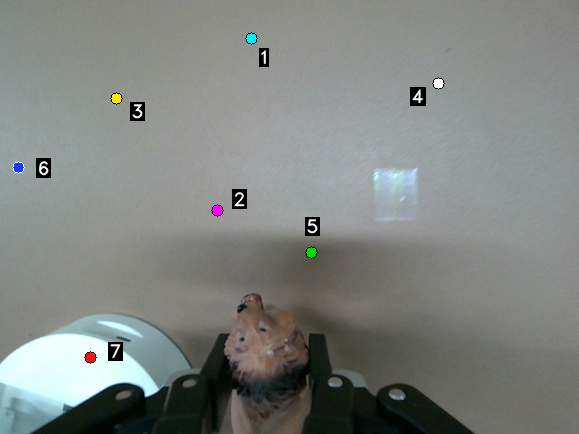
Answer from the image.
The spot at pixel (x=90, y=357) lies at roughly 191 millimetres from the camera.
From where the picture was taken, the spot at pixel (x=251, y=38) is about 212 millimetres away.
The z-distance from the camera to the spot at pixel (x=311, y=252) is 212 millimetres.
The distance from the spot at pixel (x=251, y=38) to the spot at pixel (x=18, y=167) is 172 millimetres.
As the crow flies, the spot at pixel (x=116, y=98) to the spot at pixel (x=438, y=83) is 194 millimetres.
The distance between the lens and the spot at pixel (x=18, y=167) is 231 millimetres.
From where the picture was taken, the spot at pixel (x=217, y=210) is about 217 millimetres away.
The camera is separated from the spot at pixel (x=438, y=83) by 201 millimetres.
